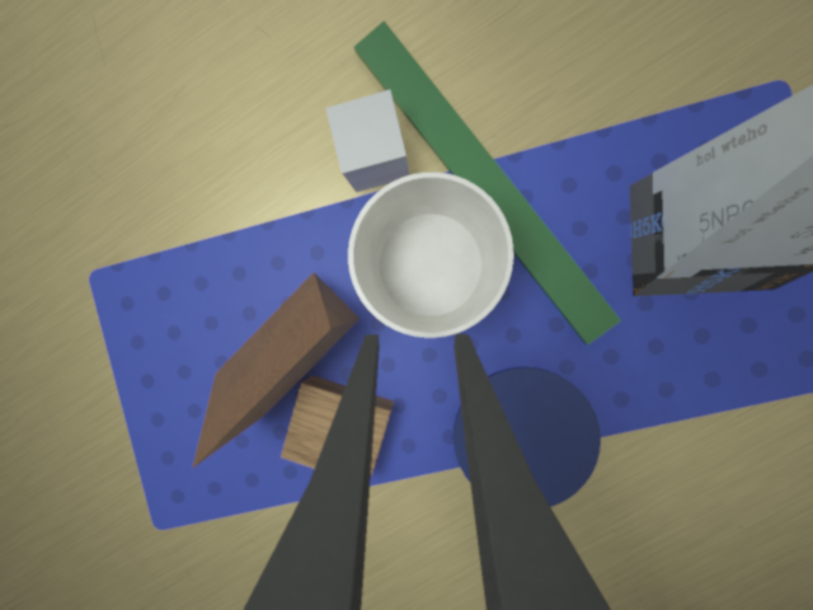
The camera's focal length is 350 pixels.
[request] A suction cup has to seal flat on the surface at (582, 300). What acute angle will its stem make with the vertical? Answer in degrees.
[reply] ~0 degrees
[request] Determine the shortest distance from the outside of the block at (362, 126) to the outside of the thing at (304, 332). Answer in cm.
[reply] ~7 centimetres
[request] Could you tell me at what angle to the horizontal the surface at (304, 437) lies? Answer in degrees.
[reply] ~0 degrees
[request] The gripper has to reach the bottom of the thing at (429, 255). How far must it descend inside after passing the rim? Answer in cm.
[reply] ~6 centimetres
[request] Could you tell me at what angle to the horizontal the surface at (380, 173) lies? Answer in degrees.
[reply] ~90 degrees
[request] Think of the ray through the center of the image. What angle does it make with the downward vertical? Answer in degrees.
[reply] ~4 degrees
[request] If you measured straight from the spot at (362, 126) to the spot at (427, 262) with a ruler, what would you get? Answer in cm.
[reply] ~10 centimetres
